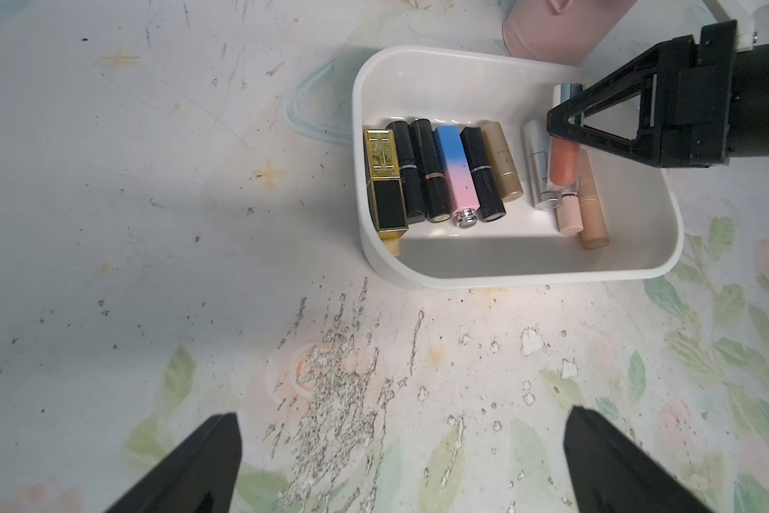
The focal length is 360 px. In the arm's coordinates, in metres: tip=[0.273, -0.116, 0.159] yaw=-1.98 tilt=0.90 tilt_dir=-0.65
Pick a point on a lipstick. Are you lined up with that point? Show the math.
Lipstick: pixel (490, 210)
Spot straight below the gripper: (332, 391)
Gap right in the image: about 0.115 m
Gap up in the image: about 0.122 m
Image right, in the arm's axes = (cos(yaw), sin(yaw)) = (cos(-1.98), sin(-1.98)) = (-0.398, -0.917)
Image up, in the arm's axes = (-sin(yaw), cos(yaw)) = (0.917, -0.398)
Move = gap right * image right + gap up * image up = 0.115 * (-0.398, -0.917) + 0.122 * (0.917, -0.398) = (0.066, -0.154) m
Goal = tip + move = (0.273, -0.116) + (0.066, -0.154) = (0.339, -0.270) m
Length of the move = sqrt(0.066^2 + (-0.154)^2) = 0.168 m
Lined up (within 0.02 m)? 0.168 >= 0.02, so no
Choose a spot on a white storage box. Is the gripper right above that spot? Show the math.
White storage box: pixel (450, 87)
Spot straight below the gripper: (332, 391)
Gap right in the image: about 0.078 m
Gap up in the image: about 0.214 m
Image right, in the arm's axes = (cos(yaw), sin(yaw)) = (cos(-1.98), sin(-1.98)) = (-0.398, -0.917)
Image up, in the arm's axes = (-sin(yaw), cos(yaw)) = (0.917, -0.398)
Move = gap right * image right + gap up * image up = 0.078 * (-0.398, -0.917) + 0.214 * (0.917, -0.398) = (0.165, -0.157) m
Goal = tip + move = (0.273, -0.116) + (0.165, -0.157) = (0.438, -0.273) m
Length of the move = sqrt(0.165^2 + (-0.157)^2) = 0.228 m
Lined up (within 0.02 m)? 0.228 >= 0.02, so no
